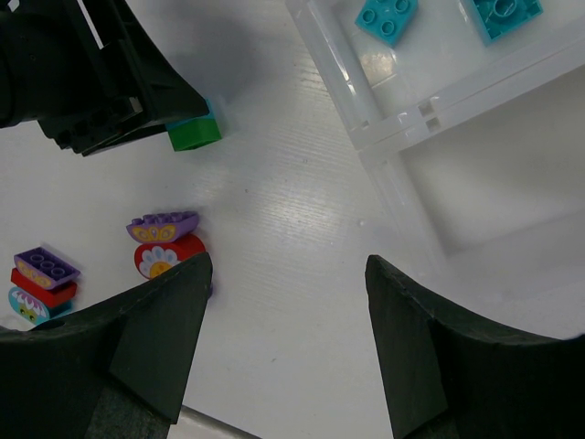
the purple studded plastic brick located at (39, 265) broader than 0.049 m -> no
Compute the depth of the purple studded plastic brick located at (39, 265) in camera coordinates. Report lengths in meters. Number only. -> 0.414
